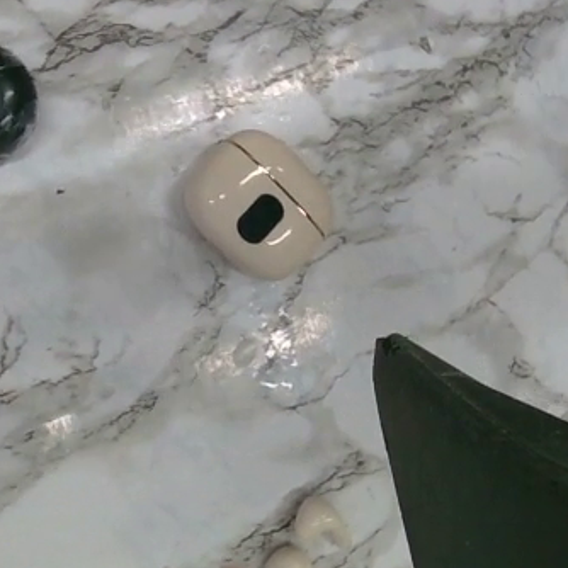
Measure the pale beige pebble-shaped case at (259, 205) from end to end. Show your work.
Real size ≈ 5.5 cm
Endpoints: (205, 151), (310, 255)
Size in the image = √((310 − 205)² + (255 − 151)²) = 148 px
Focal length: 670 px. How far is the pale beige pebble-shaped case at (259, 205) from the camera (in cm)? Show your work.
Distance from the camera = focal length × real size ÷ size in the image = 670 × 5.5 ÷ 148 = 24.9 cm
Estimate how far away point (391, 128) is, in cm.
27.7
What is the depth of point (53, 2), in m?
0.236
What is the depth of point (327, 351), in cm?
27.6
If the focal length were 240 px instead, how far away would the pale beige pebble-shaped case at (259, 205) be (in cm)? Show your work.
Distance from the camera = focal length × real size ÷ size in the image = 240 × 5.5 ÷ 148 = 8.9 cm
